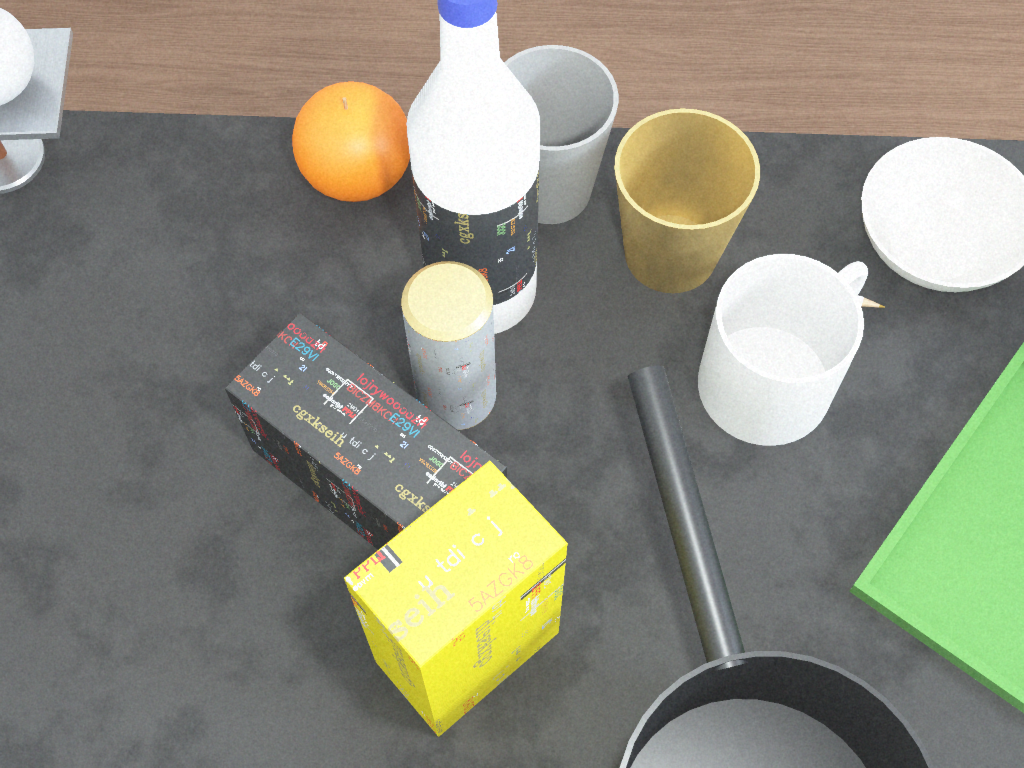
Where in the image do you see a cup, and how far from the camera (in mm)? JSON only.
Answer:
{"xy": [682, 189], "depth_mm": 931}

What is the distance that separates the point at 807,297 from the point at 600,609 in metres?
0.239

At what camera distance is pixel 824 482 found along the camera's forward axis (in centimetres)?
87.0

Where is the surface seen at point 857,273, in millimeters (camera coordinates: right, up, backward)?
(217, 69, -845)

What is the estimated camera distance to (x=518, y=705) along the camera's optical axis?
0.808 m

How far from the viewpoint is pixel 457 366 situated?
2.623 ft

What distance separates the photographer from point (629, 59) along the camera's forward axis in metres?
2.072

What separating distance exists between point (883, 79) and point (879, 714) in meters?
1.518

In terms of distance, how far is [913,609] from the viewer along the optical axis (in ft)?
2.723

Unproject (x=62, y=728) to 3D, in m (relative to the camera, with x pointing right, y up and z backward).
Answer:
(-0.268, -0.205, -0.804)

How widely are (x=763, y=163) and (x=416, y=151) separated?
325mm

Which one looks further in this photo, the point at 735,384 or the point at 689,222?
the point at 689,222

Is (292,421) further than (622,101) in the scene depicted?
No

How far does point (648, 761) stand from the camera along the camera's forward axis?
0.790 metres

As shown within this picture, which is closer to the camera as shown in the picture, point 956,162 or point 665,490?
point 665,490

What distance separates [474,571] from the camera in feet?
2.196

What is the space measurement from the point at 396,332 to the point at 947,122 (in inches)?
53.80

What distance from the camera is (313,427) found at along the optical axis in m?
0.784
